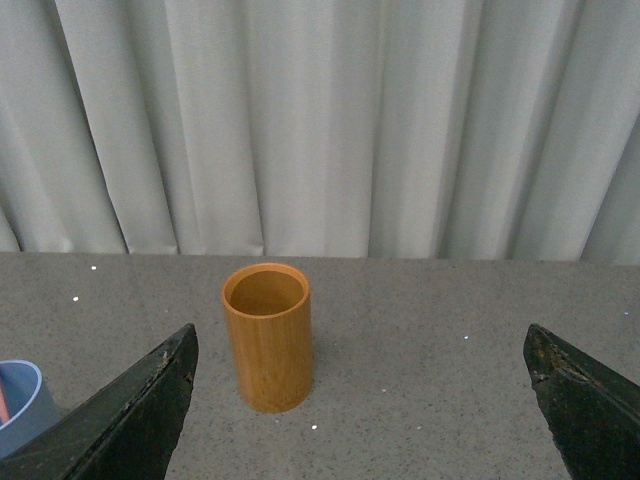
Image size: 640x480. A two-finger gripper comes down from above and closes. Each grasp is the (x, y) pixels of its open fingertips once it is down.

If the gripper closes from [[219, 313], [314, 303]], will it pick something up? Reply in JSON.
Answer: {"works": true}

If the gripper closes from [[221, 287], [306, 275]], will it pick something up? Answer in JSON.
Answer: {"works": false, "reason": "slips"}

